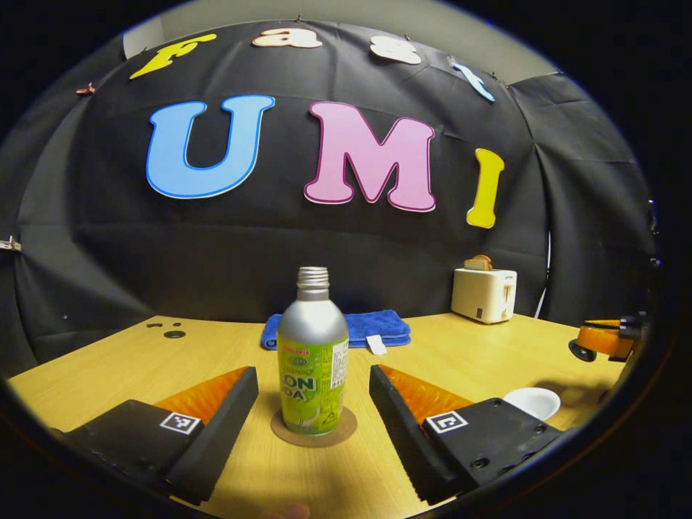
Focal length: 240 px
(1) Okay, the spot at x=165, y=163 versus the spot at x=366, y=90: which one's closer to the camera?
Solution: the spot at x=165, y=163
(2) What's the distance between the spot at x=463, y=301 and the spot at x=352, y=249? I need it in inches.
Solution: 15.4 inches
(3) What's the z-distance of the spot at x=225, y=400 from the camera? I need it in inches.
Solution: 3.6 inches
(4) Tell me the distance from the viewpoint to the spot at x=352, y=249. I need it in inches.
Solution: 21.6 inches
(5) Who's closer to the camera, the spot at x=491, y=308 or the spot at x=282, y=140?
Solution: the spot at x=282, y=140
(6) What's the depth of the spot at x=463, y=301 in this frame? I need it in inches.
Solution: 24.6 inches
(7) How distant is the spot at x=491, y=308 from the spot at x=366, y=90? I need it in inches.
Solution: 30.0 inches
